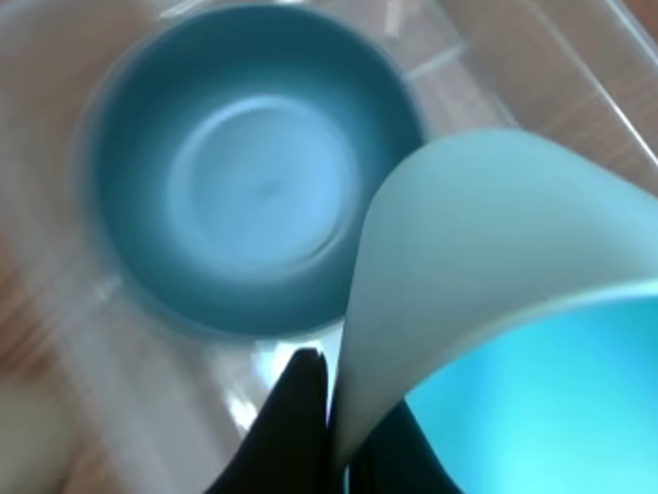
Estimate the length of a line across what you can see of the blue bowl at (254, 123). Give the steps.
Physical size ≈ 16.7 cm
Edges: (169, 316), (309, 11)
Size in pixels = √((309 - 169)² + (316 - 11)²) = 336 px
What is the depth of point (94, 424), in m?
0.351
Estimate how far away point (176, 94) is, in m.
0.331
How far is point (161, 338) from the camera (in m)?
0.362
